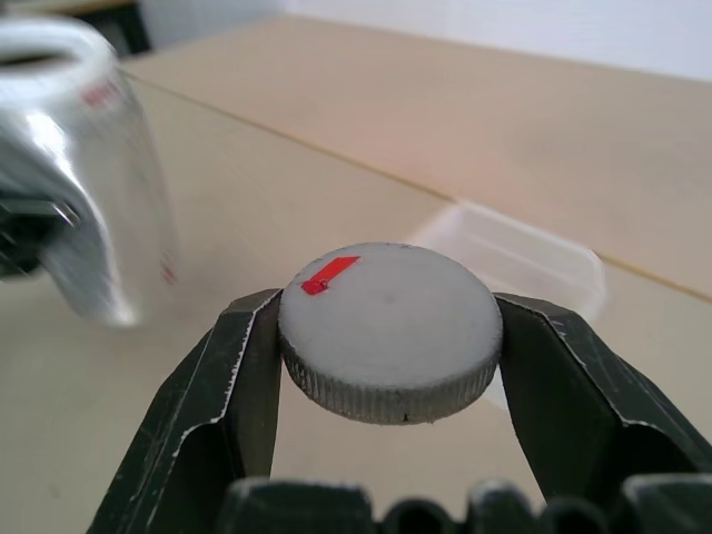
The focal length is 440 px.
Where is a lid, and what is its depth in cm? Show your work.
Position in the image: (389, 327)
Edges: (280, 333), (502, 333)
Span in pixels = 502 − 280 = 222 px
Actual span ≈ 4.5 cm
Depth = focal length × actual span / span in pixels = 440 × 4.5 / 222 = 8.9 cm
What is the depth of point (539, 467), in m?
0.077
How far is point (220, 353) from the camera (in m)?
0.069
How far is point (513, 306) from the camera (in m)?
0.089
